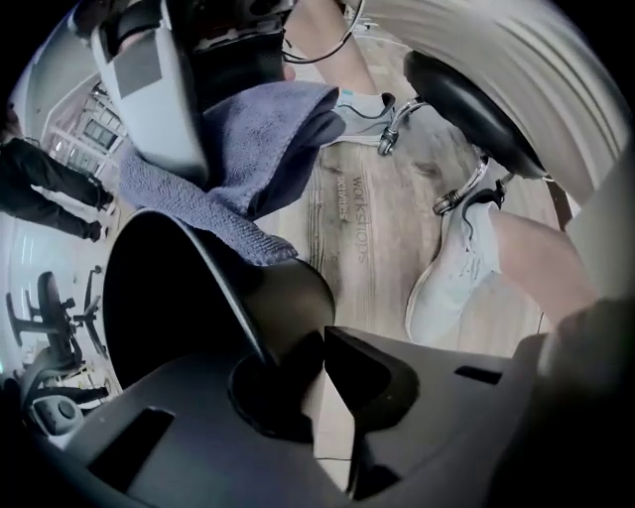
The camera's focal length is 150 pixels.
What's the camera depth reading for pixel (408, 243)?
27.2 cm
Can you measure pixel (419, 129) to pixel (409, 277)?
41.6 cm
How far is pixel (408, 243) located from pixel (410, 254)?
2.2 cm
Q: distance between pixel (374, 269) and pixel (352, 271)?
4.2 cm
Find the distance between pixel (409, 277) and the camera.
26.3 cm
